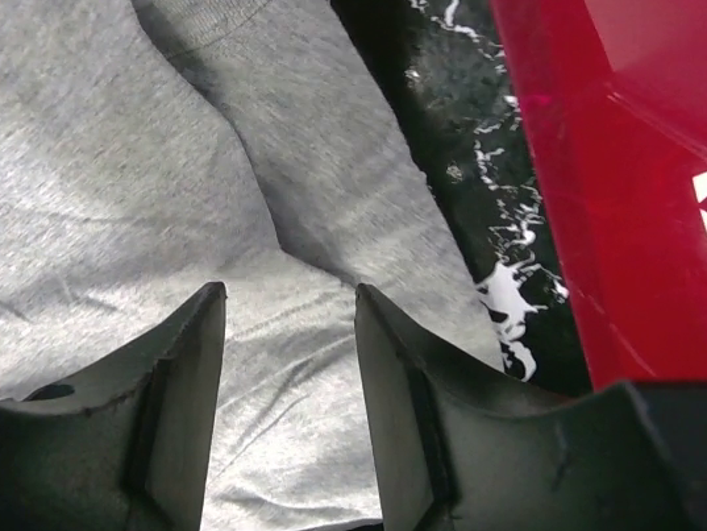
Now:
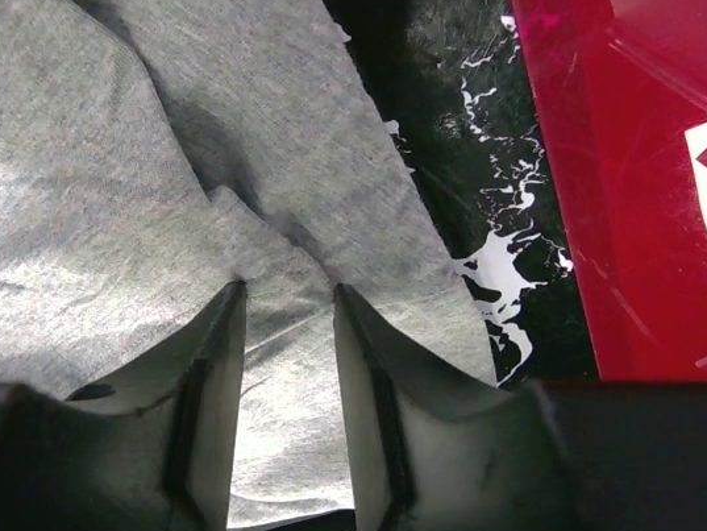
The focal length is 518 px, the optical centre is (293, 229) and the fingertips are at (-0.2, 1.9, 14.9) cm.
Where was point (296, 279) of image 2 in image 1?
[342, 306]
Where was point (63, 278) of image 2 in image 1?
[150, 304]
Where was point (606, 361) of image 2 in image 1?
[598, 377]
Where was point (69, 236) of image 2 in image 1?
[166, 264]
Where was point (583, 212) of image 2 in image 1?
[575, 248]
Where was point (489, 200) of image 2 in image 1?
[496, 236]
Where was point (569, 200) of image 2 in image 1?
[563, 238]
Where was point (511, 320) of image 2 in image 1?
[517, 339]
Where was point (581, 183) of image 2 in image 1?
[573, 224]
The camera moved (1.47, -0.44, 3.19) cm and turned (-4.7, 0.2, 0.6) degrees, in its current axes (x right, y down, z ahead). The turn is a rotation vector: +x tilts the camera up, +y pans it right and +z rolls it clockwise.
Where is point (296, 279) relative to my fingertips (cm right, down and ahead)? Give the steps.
Same point in image 1: (342, 306)
Lens distortion: small
Corrected for the turn = (342, 306) rotated by (4.7, -0.2, -0.6) degrees = (340, 262)
Shift in x = 340 - 296 = 44 px
Pixels from centre = 340 - 293 = 47 px
Depth = (focal length * move right - pixels from centre * move ahead) / shift = (518 * 1.47 - 47 * 3.19) / 44 = (761.46 - 149.93) / 44 = 611.53 / 44 = 13.9 cm
Right of the camera = (x - centre x) * depth / focal length = (296 - 293) * 13.9 / 518 = 0.1 cm
Down from the camera = (y - centre y) * depth / focal length = (279 - 229) * 13.9 / 518 = 1.3 cm
Offset = (right, down, depth) - fingertips = (0.1, 1.3, 13.9) - (-0.2, 1.9, 14.9) = (0.3, -0.6, -1.0) cm
Between the fingers? maybe
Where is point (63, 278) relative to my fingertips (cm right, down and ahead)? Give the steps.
Same point in image 1: (150, 304)
Lens distortion: small
Corrected for the turn = (150, 304) rotated by (4.7, -0.2, -0.6) degrees = (150, 263)
Shift in x = 150 - 63 = 87 px
Pixels from centre = 150 - 293 = -143 px
Depth = (focal length * move right - pixels from centre * move ahead) / shift = (518 * 1.47 - (-143) * 3.19) / 87 = (761.46 - (-456.17)) / 87 = 1217.63 / 87 = 14.0 cm
Right of the camera = (x - centre x) * depth / focal length = (63 - 293) * 14.0 / 518 = -6.2 cm
Down from the camera = (y - centre y) * depth / focal length = (278 - 229) * 14.0 / 518 = 1.3 cm
Offset = (right, down, depth) - fingertips = (-6.2, 1.3, 14.0) - (-0.2, 1.9, 14.9) = (-6.0, -0.6, -0.9) cm
Between the fingers? no
